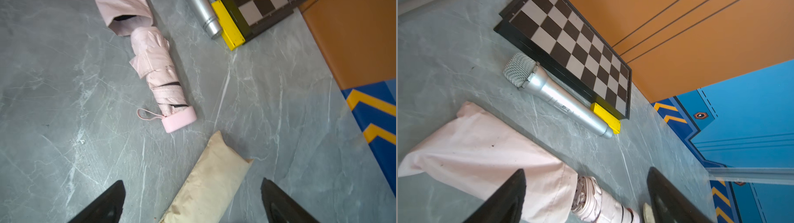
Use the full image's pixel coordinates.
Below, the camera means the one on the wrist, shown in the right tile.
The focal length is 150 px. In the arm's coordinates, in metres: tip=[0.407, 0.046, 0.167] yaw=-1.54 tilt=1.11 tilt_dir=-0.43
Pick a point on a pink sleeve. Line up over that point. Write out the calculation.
Pink sleeve: pixel (485, 157)
Spot straight below the gripper: (511, 173)
Gap right in the picture ~ -0.038 m
Gap up in the picture ~ 0.016 m
Picture right, in the arm's axes = (cos(yaw), sin(yaw)) = (cos(-1.54), sin(-1.54)) = (0.031, -1.000)
Picture up, in the arm's axes = (-sin(yaw), cos(yaw)) = (1.000, 0.031)
Move = gap right * picture right + gap up * picture up = -0.038 * (0.031, -1.000) + 0.016 * (1.000, 0.031) = (0.015, 0.038) m
Target = tip + move = (0.407, 0.046) + (0.015, 0.038) = (0.422, 0.084) m
Distance to move = sqrt(0.015**2 + 0.038**2) = 0.041 m
Lined up before moving (within 0.02 m)? 0.041 >= 0.02, so no
